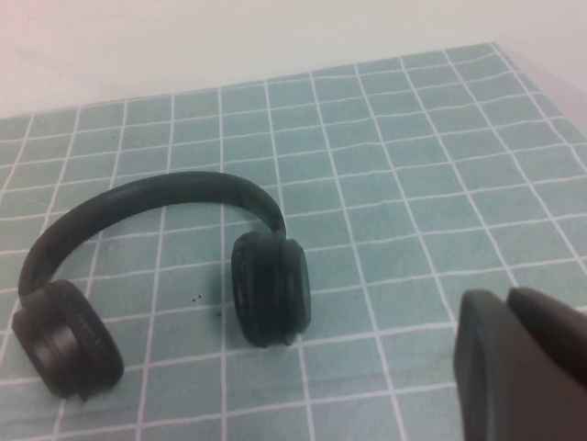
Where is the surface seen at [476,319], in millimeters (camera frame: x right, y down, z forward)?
(34, 17, 100)

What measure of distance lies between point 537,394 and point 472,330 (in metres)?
0.027

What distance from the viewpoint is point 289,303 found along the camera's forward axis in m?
0.303

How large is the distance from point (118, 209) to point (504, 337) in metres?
0.368

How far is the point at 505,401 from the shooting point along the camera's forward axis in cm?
7.1

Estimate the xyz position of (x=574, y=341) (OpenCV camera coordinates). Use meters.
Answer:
(0.046, 0.018, 0.090)

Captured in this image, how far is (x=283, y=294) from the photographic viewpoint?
0.995 feet

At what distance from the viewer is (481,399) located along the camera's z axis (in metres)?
0.074

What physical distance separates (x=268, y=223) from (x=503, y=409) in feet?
1.087

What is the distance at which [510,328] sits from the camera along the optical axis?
9.4 cm

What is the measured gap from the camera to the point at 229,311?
0.346 m

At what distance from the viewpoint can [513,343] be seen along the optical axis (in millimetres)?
89

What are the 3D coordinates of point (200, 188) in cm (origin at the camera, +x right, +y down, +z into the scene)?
(-6.6, -2.9, 42.8)

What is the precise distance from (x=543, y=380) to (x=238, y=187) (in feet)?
1.162

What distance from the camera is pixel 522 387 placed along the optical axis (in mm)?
75

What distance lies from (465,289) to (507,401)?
285mm

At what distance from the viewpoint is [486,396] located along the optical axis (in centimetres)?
7.4
